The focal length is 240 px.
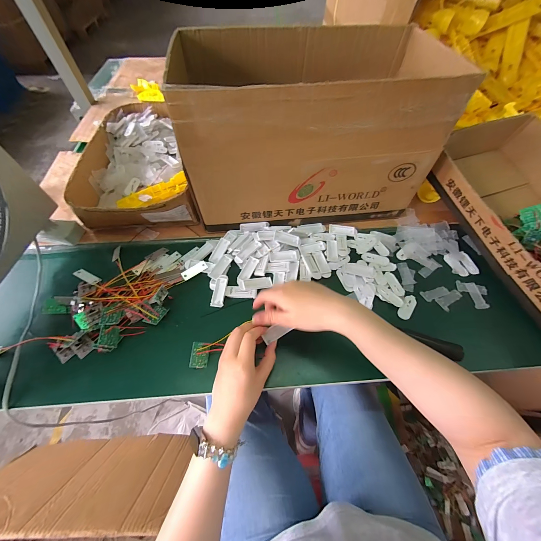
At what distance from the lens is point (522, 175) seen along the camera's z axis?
1.682 ft

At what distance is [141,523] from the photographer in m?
0.443

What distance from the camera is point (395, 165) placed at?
397 millimetres

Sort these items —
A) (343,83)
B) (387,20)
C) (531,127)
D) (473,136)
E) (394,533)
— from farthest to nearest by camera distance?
1. (387,20)
2. (473,136)
3. (531,127)
4. (394,533)
5. (343,83)

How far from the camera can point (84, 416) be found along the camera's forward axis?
0.976 m

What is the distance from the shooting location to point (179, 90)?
271 mm

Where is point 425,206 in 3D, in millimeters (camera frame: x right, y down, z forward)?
(351, -145, 545)

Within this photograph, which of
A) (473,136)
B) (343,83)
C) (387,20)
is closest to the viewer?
(343,83)

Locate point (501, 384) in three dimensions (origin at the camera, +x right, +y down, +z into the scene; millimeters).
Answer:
(724, 358, 755)

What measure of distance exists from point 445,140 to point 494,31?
60.1cm

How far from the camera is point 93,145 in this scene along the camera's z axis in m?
0.514

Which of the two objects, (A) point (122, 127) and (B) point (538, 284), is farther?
(A) point (122, 127)

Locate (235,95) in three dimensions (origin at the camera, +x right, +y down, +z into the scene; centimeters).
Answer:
(-4.1, -20.4, 28.2)

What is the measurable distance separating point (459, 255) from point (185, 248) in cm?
53.4

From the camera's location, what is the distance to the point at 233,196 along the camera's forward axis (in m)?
0.416

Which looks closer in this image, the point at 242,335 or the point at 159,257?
the point at 242,335

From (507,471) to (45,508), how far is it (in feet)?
2.485

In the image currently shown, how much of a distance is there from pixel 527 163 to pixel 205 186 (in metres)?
0.651

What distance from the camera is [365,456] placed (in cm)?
45.5

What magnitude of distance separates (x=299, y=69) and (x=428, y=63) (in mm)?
210

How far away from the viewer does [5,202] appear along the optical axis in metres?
0.371

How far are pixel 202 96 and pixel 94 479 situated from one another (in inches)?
30.38
